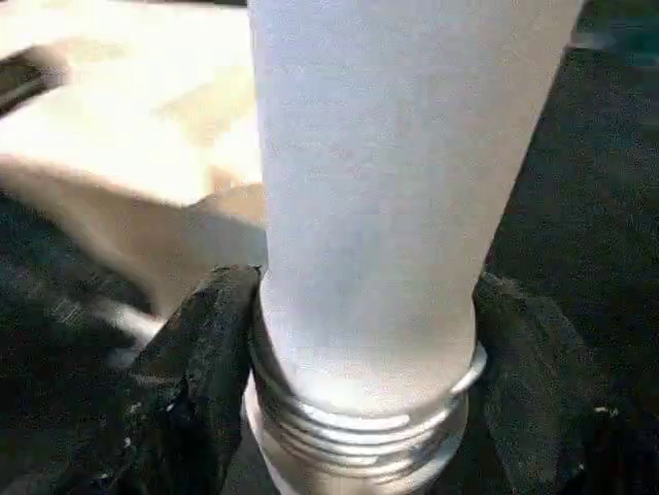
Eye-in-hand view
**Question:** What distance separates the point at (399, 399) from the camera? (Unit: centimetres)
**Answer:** Around 7.7 centimetres.

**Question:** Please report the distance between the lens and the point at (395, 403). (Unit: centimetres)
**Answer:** Approximately 7.7 centimetres.

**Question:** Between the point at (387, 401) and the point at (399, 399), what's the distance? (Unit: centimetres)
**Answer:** Estimated: 0.2 centimetres.

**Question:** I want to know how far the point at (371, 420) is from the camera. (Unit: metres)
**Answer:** Roughly 0.078 metres.

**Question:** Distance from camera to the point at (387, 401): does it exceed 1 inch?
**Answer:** Yep

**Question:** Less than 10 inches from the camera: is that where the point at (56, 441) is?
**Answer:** Yep

